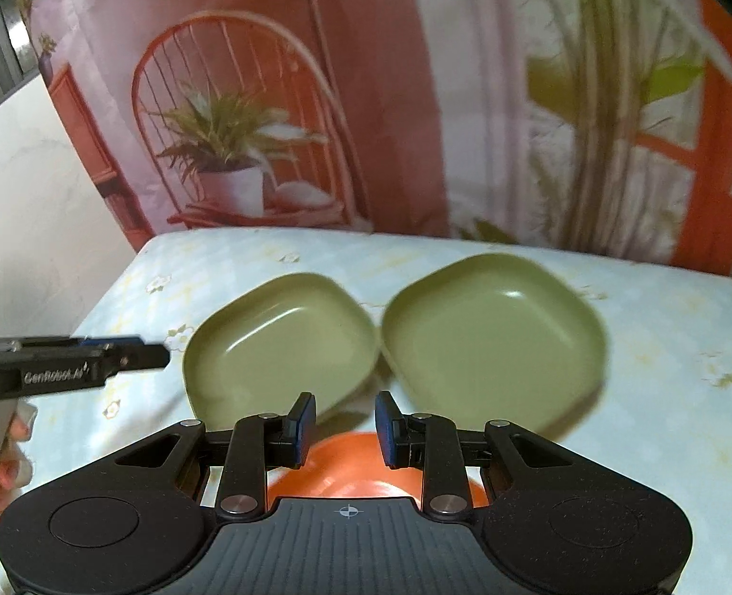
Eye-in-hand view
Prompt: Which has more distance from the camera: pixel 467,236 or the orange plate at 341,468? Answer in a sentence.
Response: I think pixel 467,236.

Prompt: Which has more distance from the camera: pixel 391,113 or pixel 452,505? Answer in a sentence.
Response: I think pixel 391,113.

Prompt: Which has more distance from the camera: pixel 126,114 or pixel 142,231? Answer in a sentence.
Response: I think pixel 142,231.

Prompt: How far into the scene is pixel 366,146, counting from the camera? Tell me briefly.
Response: Roughly 15.7 inches from the viewpoint.

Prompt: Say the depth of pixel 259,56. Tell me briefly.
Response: Depth: 13.5 inches.

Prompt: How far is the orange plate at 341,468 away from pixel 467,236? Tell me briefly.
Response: roughly 13.0 inches

